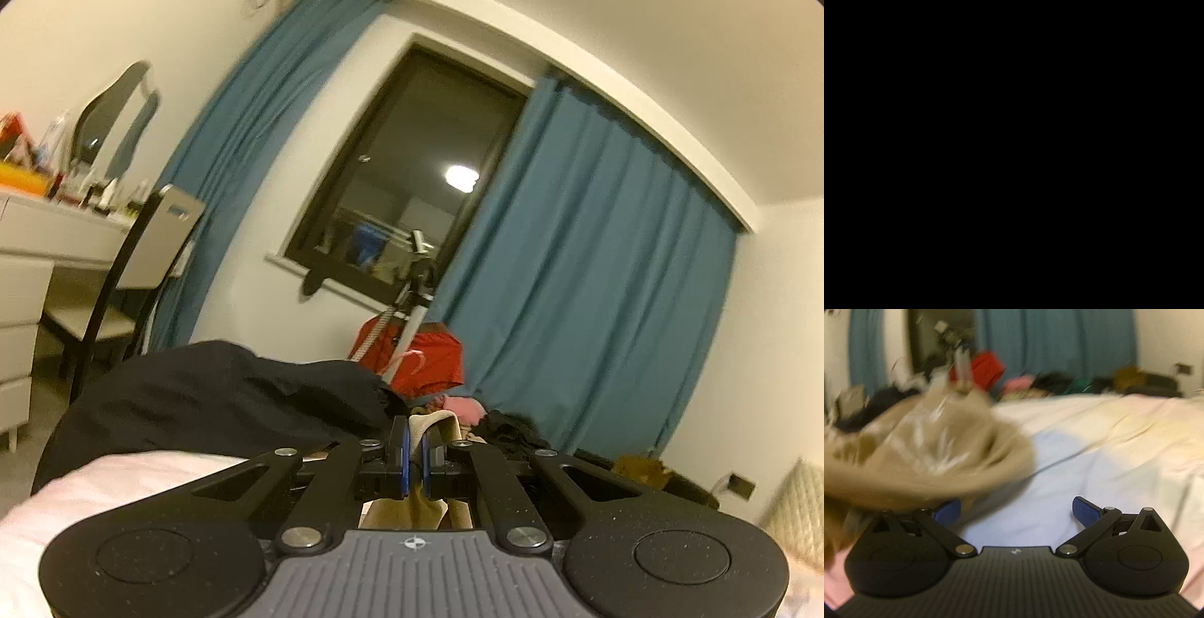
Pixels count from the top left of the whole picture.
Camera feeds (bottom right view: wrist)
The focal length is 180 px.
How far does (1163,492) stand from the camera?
0.168 meters

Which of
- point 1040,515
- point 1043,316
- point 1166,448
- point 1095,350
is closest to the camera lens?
point 1040,515

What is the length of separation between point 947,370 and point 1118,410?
3.174 feet

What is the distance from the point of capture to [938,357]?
4.376 feet

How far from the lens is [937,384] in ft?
4.539

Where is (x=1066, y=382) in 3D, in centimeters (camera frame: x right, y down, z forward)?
(36.1, -53.8, 117.6)

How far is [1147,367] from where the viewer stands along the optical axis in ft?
4.206

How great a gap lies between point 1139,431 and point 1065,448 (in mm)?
202

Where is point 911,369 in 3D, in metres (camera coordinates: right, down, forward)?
(-1.019, -0.840, 1.328)

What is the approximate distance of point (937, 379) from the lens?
137.1 centimetres

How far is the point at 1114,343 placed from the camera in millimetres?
1270

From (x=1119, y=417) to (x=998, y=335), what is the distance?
4.003 ft

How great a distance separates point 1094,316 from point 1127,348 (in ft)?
1.638

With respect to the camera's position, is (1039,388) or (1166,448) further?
(1039,388)

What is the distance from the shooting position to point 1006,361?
125.3 centimetres

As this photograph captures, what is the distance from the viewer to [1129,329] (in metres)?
1.189
